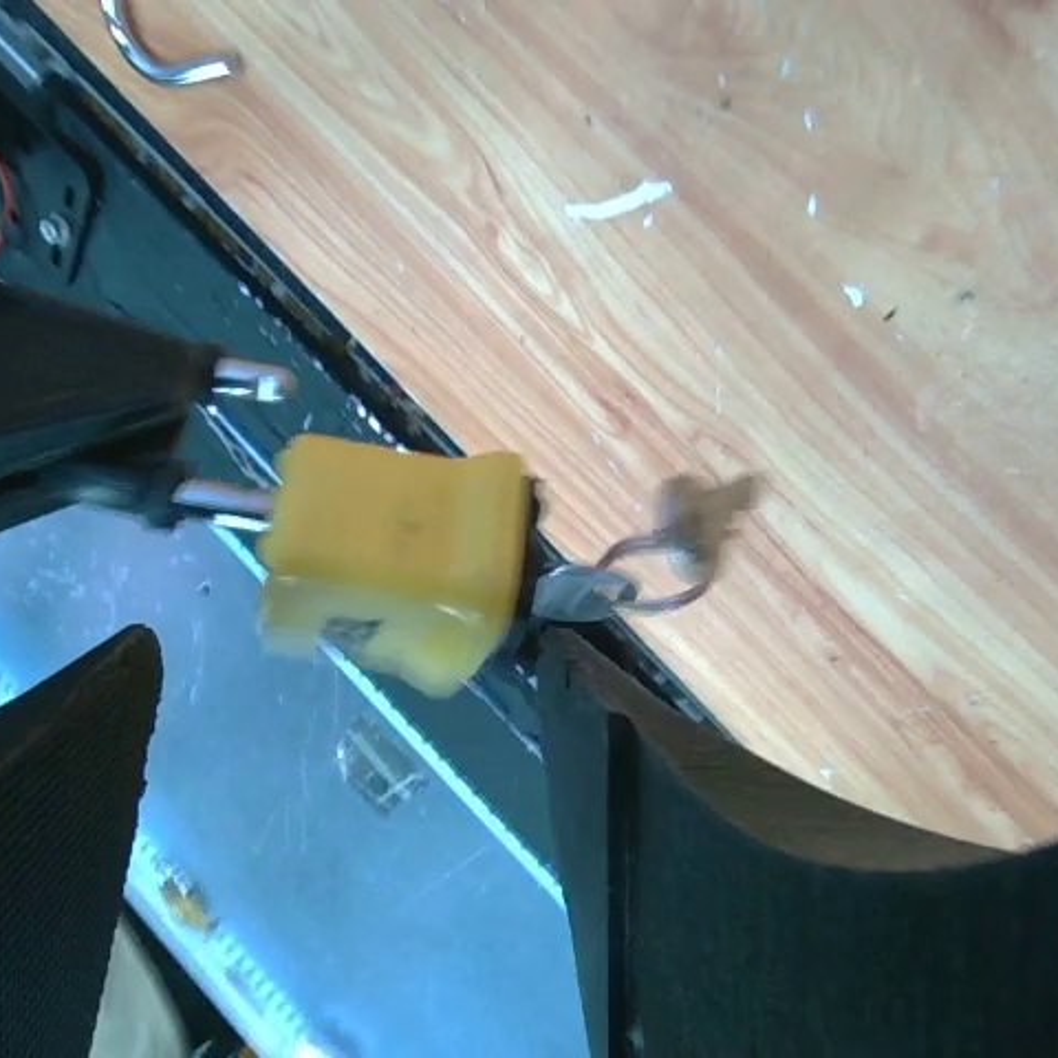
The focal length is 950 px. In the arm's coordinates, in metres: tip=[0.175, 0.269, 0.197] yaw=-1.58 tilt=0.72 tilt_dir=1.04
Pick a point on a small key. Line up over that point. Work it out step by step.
Small key: at (569, 605)
Where the gripper would land: (748, 338)
Error right in the image ~ 0.027 m, ignoring height (the point only appears left of the landing spot because of the viewpoint)
Error up in the image ~ 0.008 m, ignoring height (the point only appears below the landing spot because of the viewpoint)
Image right, in the arm's axes = (cos(yaw), sin(yaw)) = (cos(-1.58), sin(-1.58)) = (-0.009, -1.000)
Image up, in the arm's axes = (-sin(yaw), cos(yaw)) = (1.000, -0.009)
Move = error right * image right + error up * image up = 0.027 * (-0.009, -1.000) + 0.008 * (1.000, -0.009) = (0.008, -0.027) m
Target = tip + move = (0.175, 0.269) + (0.008, -0.027) = (0.183, 0.242) m
Length of the move = sqrt(0.008**2 + (-0.027)**2) = 0.028 m
Lined up before moving (within 0.02 m)? 0.028 >= 0.02, so no
